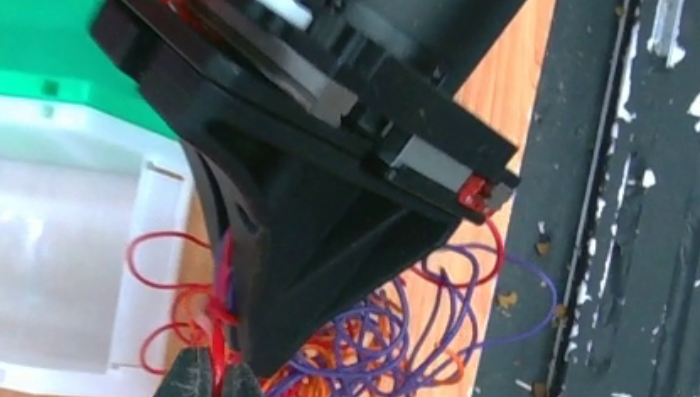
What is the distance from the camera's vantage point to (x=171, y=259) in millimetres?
328

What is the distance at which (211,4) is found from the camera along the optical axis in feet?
0.476

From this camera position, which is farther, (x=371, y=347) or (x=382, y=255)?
(x=371, y=347)

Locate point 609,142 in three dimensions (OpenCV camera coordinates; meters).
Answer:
(0.124, -0.026, 0.389)

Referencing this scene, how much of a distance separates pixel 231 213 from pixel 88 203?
0.208 m

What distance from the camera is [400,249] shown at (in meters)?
0.210

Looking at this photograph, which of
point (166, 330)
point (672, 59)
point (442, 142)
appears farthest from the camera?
point (672, 59)

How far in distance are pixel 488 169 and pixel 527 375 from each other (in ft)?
0.705

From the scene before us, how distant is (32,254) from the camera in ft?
1.171

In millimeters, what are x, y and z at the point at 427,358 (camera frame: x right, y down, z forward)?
(34, 73, 334)

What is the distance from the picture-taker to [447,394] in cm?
35.6

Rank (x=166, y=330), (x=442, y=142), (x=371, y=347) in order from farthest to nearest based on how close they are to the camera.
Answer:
(x=166, y=330) → (x=371, y=347) → (x=442, y=142)

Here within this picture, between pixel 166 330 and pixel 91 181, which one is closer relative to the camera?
pixel 166 330

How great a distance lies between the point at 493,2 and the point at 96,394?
0.225 m

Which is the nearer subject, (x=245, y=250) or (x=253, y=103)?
(x=253, y=103)

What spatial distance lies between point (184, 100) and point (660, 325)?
300mm

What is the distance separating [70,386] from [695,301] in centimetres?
29.1

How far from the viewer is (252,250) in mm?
183

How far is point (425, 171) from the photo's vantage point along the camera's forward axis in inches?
7.02

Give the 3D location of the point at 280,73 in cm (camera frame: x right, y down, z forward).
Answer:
(-1.3, -2.3, 13.9)

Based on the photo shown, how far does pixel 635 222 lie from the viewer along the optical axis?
1.245 feet

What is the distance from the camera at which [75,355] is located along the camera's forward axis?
1.134ft

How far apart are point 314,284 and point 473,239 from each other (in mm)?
180
